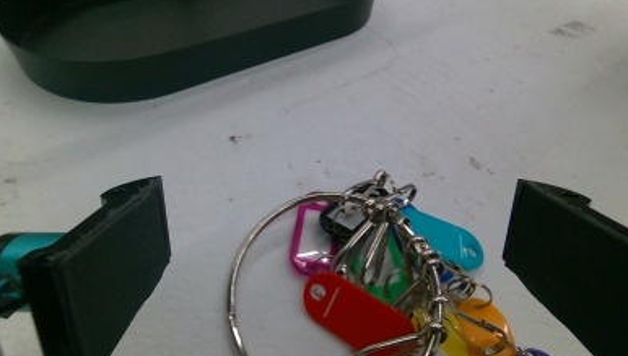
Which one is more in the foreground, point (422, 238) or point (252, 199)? point (422, 238)
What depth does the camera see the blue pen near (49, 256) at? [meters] Not found.
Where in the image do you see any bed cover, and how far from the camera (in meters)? Not visible.
